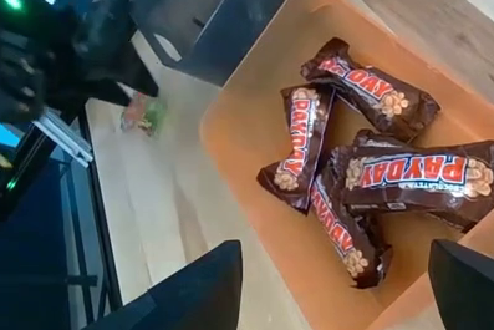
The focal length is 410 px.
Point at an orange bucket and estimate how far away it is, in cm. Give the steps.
Location: (349, 313)
Opposite edges: (283, 277), (437, 66)
Size in the image = √((437 - 283)² + (277 - 66)²) = 261 px
Actual size ≈ 13.3 cm
Distance = focal length × actual size / size in the image = 410 × 13.3 / 261 = 20.9 cm
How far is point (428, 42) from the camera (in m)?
0.264
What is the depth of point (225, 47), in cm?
28.8
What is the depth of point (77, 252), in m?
2.297
